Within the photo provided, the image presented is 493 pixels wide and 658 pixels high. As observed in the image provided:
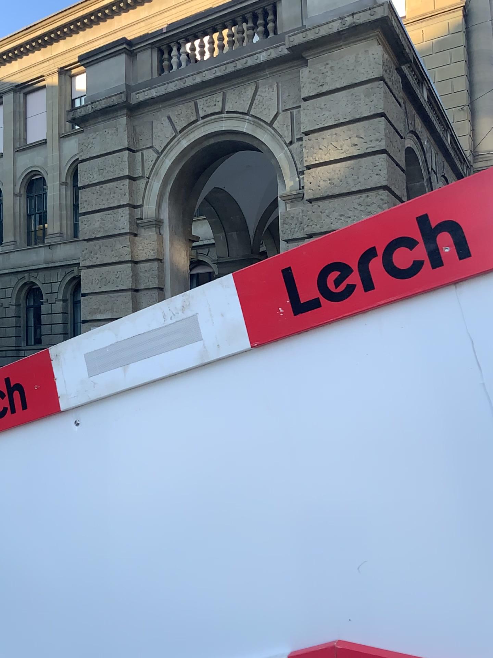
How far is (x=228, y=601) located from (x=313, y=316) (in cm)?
56

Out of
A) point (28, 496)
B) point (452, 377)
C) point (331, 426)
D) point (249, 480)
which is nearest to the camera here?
point (452, 377)

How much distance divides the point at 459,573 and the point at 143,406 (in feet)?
2.14

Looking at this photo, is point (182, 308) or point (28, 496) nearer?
point (182, 308)

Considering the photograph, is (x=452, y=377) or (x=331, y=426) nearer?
(x=452, y=377)

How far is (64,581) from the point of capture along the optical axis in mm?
1230

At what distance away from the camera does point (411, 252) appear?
87cm

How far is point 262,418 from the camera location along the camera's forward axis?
1.00 meters

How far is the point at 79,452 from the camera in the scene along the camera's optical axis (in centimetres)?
122

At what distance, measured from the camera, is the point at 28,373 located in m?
1.28

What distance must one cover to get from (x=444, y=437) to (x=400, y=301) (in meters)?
0.22

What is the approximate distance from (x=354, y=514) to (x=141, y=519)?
0.46 metres

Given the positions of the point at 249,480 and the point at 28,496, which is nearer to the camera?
the point at 249,480

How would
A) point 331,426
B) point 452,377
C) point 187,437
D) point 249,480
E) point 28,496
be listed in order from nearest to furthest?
point 452,377 → point 331,426 → point 249,480 → point 187,437 → point 28,496

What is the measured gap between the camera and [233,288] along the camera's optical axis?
1.03m

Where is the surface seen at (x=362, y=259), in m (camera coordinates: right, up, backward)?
(0.19, 0.10, -0.91)

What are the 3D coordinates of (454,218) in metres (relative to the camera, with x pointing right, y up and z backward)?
(0.32, 0.16, -0.84)

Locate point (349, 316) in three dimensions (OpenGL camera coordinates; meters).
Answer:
(0.18, 0.01, -0.92)

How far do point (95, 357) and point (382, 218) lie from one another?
0.65 metres

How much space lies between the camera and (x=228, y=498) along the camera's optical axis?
1.03 m

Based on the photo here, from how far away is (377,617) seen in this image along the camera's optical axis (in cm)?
88

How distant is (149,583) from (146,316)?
54 centimetres

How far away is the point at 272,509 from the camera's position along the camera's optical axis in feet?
3.23
